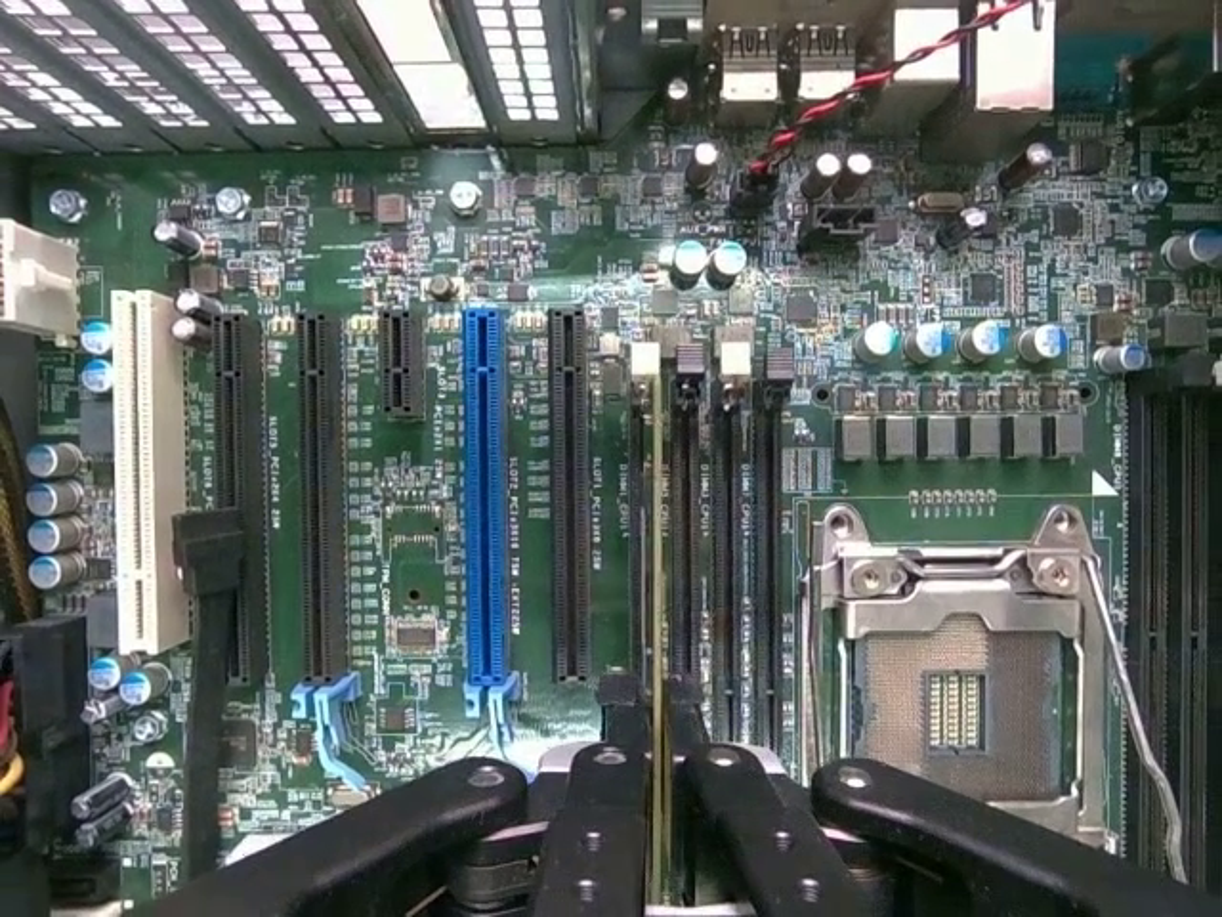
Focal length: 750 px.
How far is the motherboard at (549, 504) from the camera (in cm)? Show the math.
Real span ≈ 27.0 cm
Edge pixels: (55, 531), (1125, 474)
Span in pixels = sqrt((1125 - 55)^2 + (531 - 474)^2) = 1072 px
Distance from the camera = focal length * real span / span in pixels = 750 * 27.0 / 1072 = 18.9 cm
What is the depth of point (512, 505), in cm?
19.0
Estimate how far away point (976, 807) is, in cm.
9.3
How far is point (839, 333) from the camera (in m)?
0.189
